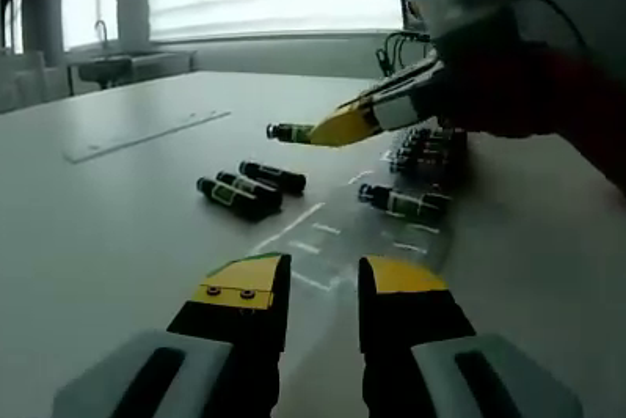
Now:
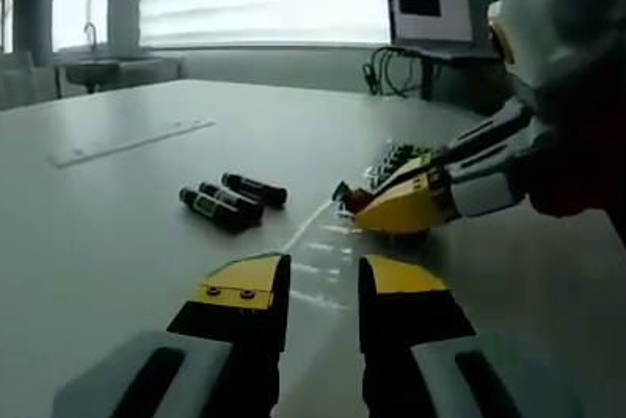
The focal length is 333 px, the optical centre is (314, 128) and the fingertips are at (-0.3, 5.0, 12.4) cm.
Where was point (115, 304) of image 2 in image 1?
[130, 296]
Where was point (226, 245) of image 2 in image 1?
[245, 233]
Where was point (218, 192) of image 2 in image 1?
[236, 180]
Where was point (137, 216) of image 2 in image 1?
[152, 208]
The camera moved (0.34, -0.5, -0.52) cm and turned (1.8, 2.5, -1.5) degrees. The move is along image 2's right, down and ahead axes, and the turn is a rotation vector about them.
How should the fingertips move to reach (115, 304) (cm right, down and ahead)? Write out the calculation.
In image 1: (130, 296)
Lens distortion: too large to triangulate
Depth by eye ≈ 17.5 cm
Right of the camera ≈ -13.7 cm
Down from the camera ≈ 12.1 cm
Offset = (right, down, depth) − fingertips = (-13.7, 12.1, 17.5) − (-0.3, 5.0, 12.4) = (-13.4, 7.1, 5.1) cm
Between the fingers? no
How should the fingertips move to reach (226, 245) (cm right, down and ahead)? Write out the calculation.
In image 1: (245, 233)
Lens distortion: small
Corrected for the turn = (245, 233) rotated by (-1.8, -2.5, 1.5) degrees = (226, 244)
Parallax in y = 244 − 245 = -1 px, too small to triangulate
Depth by eye ≈ 25.2 cm
Right of the camera ≈ -7.1 cm
Down from the camera ≈ 9.6 cm
Offset = (right, down, depth) − fingertips = (-7.1, 9.6, 25.2) − (-0.3, 5.0, 12.4) = (-6.8, 4.6, 12.8) cm
Between the fingers? no
